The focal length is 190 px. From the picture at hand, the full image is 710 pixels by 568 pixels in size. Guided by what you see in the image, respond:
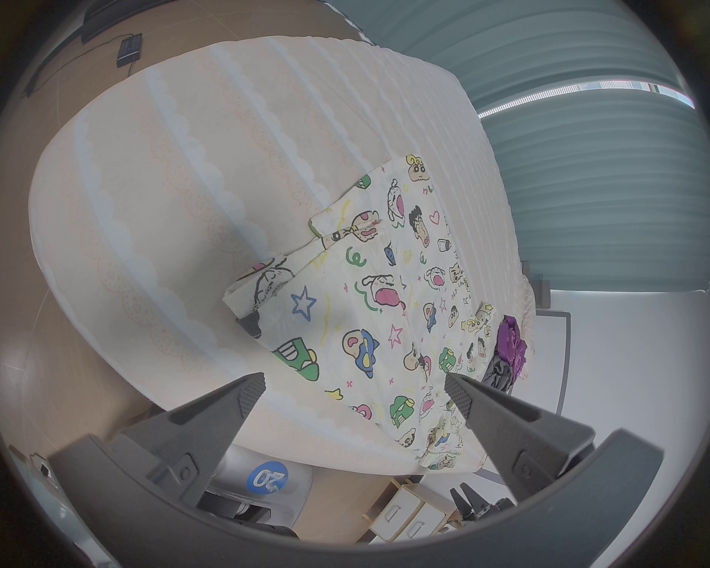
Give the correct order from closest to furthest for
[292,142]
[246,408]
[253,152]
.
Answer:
[246,408] → [253,152] → [292,142]

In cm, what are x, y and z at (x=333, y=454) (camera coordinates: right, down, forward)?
(-2.3, 19.4, 17.3)

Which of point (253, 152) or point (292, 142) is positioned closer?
point (253, 152)

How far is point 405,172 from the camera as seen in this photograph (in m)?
0.248

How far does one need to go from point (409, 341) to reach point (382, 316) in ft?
0.183

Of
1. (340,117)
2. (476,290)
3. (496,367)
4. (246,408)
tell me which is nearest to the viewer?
(246,408)

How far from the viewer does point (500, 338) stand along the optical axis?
60.4 centimetres

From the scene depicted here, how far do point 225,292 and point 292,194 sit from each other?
9.8 cm

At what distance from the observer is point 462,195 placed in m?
0.399

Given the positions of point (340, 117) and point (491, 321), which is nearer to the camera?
point (340, 117)

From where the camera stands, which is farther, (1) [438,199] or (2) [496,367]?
(2) [496,367]

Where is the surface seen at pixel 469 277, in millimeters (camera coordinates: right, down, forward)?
(263, -13, 398)

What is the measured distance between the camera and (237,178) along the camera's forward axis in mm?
124

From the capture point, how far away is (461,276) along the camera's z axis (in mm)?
351

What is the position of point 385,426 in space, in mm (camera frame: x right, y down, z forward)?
(40, 178, 204)

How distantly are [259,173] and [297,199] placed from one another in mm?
39

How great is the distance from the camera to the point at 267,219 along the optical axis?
140 mm

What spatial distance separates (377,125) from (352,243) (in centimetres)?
19.4

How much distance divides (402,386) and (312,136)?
30.5 centimetres

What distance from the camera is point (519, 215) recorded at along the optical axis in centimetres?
121.9

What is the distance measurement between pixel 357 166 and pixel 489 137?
1486mm

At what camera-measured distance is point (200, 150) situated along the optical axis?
10.2 centimetres

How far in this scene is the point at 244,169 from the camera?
12.6 centimetres
